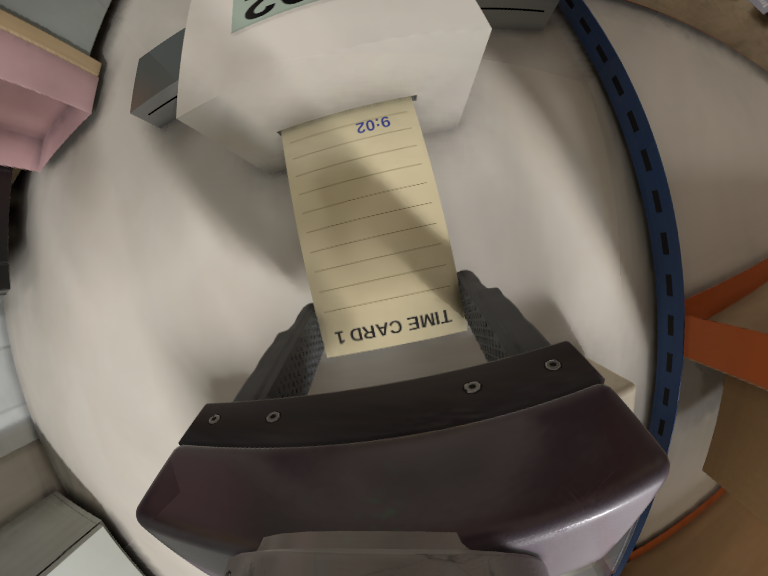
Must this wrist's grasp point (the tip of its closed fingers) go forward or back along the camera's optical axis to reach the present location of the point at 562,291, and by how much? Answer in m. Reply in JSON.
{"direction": "forward", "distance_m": 0.034}

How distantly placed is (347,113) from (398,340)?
140 mm

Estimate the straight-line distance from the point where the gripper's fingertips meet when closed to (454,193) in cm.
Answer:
10.4

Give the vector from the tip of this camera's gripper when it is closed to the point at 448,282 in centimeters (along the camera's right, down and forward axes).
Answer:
(3.3, -1.4, -2.0)

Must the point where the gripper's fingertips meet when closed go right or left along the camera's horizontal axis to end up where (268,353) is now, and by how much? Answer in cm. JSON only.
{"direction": "left", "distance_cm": 5.7}

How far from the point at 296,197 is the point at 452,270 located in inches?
3.96

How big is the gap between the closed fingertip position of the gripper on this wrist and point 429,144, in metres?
0.133

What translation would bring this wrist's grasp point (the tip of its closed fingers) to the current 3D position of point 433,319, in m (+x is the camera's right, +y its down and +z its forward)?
(0.024, 0.007, -0.018)

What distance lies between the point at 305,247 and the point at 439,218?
0.258 feet

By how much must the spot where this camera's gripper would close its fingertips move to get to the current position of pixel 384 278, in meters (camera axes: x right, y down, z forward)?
(-0.003, -0.016, -0.017)

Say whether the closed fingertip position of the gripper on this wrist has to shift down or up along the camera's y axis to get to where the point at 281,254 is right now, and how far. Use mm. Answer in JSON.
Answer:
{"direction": "up", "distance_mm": 38}

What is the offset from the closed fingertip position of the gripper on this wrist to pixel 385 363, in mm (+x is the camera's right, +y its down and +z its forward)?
(-2, 50, 50)

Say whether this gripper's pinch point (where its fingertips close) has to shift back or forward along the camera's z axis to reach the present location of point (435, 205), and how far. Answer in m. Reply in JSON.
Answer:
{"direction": "back", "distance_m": 0.023}

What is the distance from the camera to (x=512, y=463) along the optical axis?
0.042m

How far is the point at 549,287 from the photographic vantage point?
0.722 feet

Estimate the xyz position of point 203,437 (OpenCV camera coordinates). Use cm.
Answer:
(-4.9, 4.0, 6.4)

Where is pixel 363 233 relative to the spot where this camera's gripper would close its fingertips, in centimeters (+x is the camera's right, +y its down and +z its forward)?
(-1.5, -4.1, -1.8)

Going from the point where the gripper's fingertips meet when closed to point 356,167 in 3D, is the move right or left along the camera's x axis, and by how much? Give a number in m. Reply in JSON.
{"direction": "left", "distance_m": 0.019}

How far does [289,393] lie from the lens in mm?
115

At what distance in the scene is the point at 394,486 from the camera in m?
0.044
